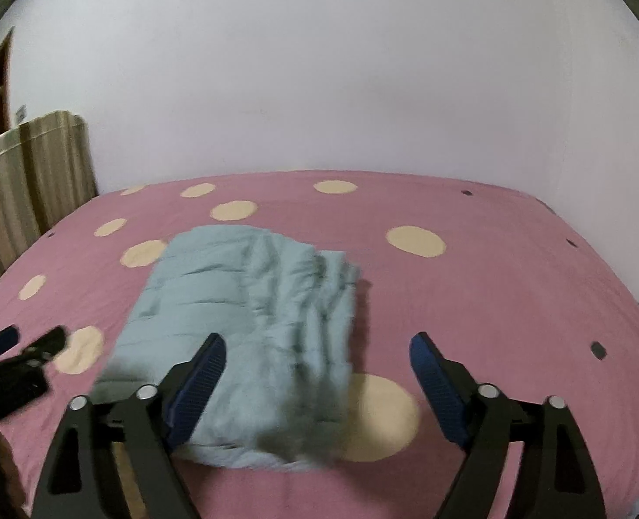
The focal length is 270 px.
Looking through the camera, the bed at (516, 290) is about 34.0 cm away.
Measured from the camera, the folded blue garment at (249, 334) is 21.4 cm away.
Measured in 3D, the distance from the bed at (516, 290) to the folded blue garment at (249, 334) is 38.7 cm.
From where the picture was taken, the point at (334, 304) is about 26.3 cm away.
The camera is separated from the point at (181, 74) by 65.2 cm.
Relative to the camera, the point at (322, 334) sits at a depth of 23.3 cm.
